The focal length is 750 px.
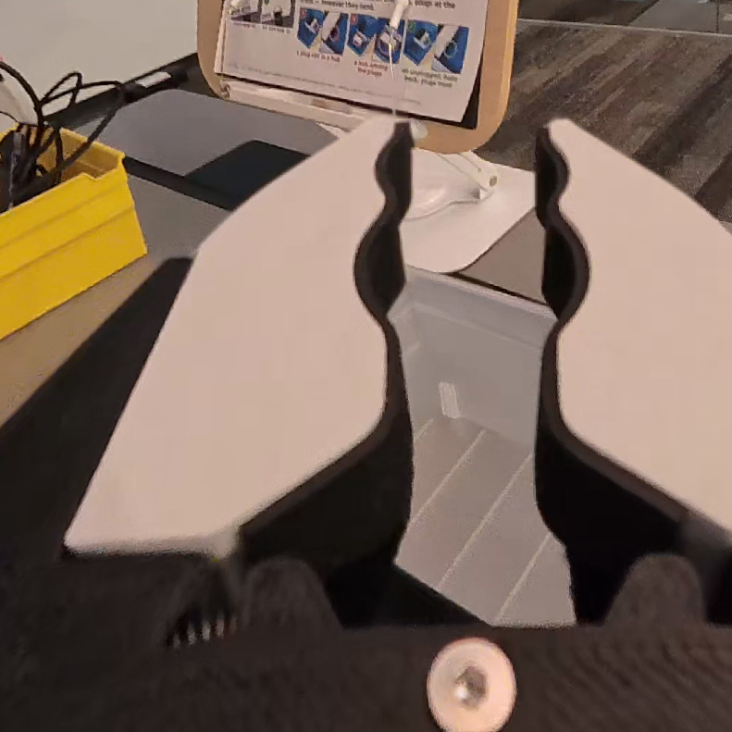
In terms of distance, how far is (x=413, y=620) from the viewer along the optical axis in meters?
0.379

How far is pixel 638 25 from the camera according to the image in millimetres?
2773

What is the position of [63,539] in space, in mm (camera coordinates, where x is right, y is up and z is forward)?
(-25, -13, 74)

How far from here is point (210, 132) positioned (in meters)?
0.908

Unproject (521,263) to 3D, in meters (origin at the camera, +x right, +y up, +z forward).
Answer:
(0.125, 0.083, 0.585)

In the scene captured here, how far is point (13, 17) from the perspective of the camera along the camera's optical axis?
2.871m

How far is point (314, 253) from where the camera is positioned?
0.098 metres

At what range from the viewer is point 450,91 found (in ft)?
1.534

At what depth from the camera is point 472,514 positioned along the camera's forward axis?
437 millimetres

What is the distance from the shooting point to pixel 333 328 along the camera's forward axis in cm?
8.8

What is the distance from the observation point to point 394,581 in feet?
1.286
